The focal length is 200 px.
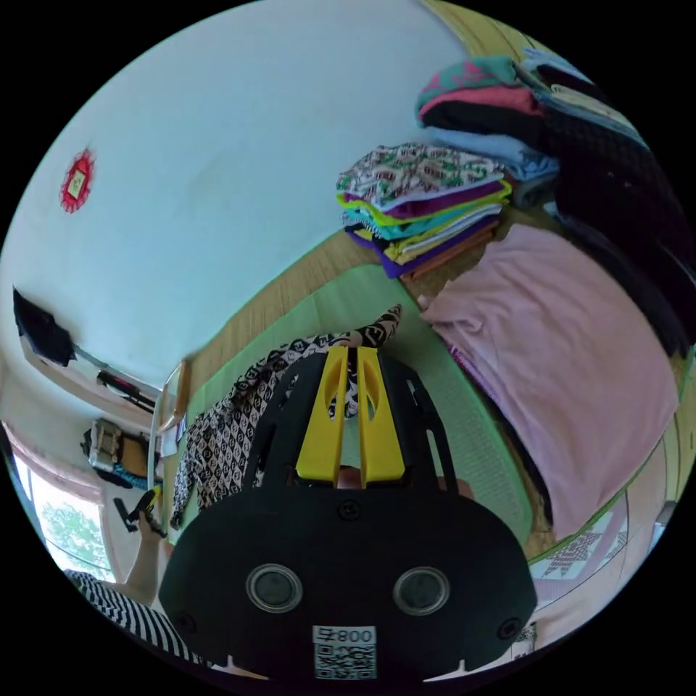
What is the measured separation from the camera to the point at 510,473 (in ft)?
0.80

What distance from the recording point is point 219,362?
2.883 ft

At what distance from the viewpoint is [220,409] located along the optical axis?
2.189ft

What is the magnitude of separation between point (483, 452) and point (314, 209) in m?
0.97

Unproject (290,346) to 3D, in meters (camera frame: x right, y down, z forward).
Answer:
(-0.182, -0.028, 0.591)

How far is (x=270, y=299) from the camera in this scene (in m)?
0.84

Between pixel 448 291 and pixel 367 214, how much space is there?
257 millimetres

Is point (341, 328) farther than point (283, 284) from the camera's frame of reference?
No

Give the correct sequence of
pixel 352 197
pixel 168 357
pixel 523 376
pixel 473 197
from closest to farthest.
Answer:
pixel 523 376
pixel 473 197
pixel 352 197
pixel 168 357

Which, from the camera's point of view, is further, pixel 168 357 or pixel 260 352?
pixel 168 357

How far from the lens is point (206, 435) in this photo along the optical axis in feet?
2.19

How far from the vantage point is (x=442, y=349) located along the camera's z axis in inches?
15.10

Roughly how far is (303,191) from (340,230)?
0.772 ft

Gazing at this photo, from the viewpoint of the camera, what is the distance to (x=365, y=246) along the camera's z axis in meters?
0.67

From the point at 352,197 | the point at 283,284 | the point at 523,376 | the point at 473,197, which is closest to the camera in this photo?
the point at 523,376

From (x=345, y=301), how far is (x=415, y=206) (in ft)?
1.04

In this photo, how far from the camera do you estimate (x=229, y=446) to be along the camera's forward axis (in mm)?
581

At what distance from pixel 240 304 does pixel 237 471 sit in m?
0.80

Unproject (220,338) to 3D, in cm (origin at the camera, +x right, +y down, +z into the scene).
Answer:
(-71.0, -9.8, 97.7)

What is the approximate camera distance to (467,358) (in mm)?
324

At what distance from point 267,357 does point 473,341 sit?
0.56 meters

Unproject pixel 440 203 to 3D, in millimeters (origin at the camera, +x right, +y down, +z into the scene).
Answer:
(194, -334, 349)

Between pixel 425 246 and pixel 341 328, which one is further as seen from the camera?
pixel 341 328
